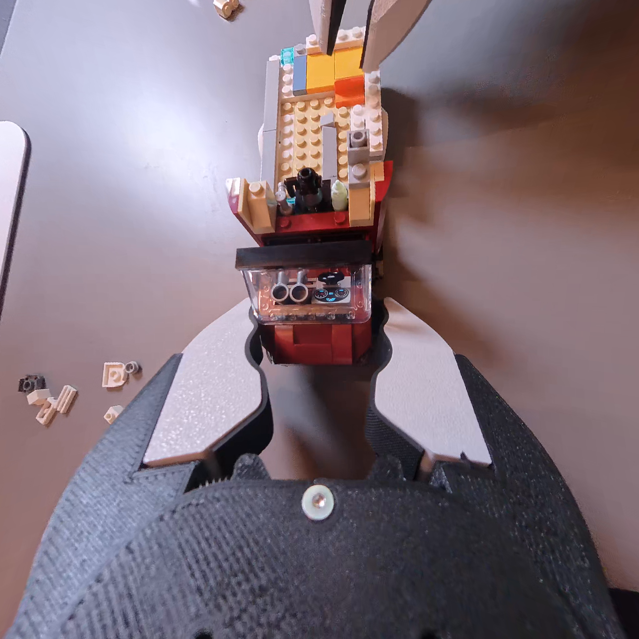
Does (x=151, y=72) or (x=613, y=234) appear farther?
(x=151, y=72)

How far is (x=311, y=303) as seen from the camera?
0.345ft

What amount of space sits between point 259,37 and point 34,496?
1.160 ft

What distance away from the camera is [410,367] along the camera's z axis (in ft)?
0.280

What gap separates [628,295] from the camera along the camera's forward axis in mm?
134

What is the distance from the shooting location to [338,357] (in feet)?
0.359

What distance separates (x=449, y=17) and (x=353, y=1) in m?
0.067

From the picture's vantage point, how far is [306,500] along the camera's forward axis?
0.051 m

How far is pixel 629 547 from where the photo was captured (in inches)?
4.72

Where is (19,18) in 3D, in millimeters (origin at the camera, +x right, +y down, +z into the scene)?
(-277, -278, 247)

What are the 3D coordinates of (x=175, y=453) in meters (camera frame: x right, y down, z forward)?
(-0.033, 0.031, 0.061)

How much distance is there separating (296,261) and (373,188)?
0.126 ft

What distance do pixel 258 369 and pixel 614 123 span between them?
0.226 metres

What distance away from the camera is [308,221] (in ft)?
0.373

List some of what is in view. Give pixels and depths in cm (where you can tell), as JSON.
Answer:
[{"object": "clear windscreen", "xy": [308, 294]}, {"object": "brick vehicle", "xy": [311, 145], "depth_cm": 14.8}, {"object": "grey tabletop", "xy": [121, 207], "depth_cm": 19.7}]

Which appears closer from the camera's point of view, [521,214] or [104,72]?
[521,214]

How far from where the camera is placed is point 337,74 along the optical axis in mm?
146

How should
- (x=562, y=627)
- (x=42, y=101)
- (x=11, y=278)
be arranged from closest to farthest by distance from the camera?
(x=562, y=627) < (x=11, y=278) < (x=42, y=101)
